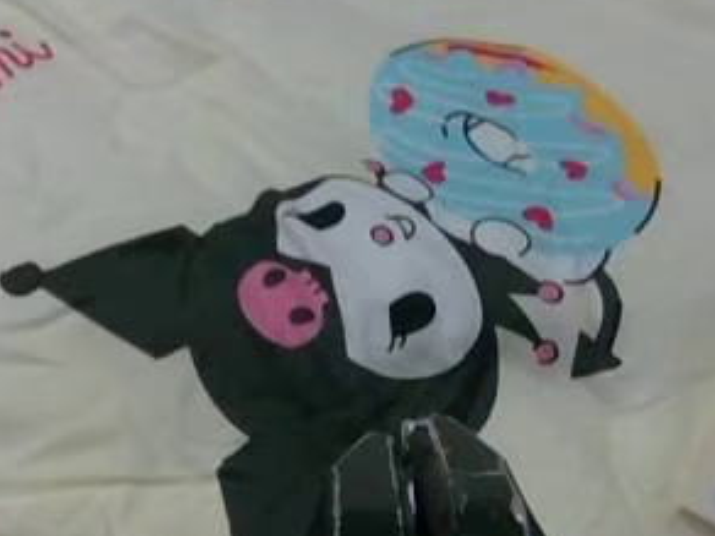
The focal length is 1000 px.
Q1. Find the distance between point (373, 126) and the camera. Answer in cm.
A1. 47.0

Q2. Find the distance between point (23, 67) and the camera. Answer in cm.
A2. 50.3

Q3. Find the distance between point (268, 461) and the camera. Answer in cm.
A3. 39.0

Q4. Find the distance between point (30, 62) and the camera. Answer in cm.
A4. 50.5

